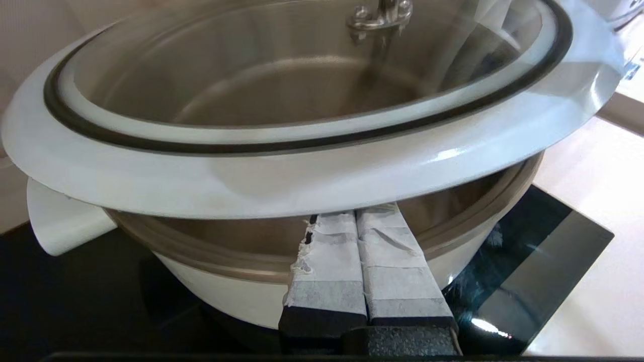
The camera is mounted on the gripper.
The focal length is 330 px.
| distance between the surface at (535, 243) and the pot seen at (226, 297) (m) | 0.263 |
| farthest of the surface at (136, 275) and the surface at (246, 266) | surface at (136, 275) |
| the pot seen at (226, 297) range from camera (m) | 0.168 |
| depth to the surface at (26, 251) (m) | 0.306 |
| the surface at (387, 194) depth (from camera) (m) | 0.096 |
